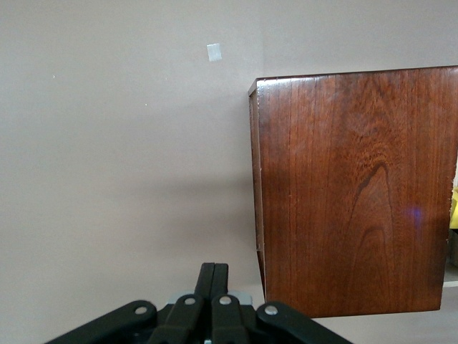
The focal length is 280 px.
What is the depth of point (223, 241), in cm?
60.4
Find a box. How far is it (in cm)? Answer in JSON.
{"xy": [351, 193], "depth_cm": 36.5}
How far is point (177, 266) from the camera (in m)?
0.616
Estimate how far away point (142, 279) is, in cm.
62.4
